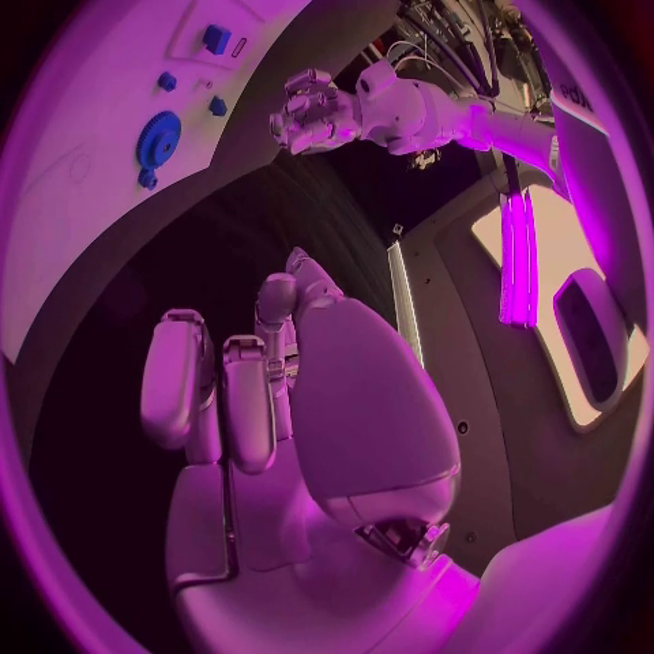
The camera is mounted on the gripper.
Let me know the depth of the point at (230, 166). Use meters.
About 0.350m
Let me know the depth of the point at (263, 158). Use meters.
About 0.493m
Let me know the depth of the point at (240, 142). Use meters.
About 0.299m
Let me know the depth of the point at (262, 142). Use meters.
About 0.392m
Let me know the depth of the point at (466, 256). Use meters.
About 1.656m
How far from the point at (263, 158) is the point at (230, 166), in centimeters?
About 19.8cm
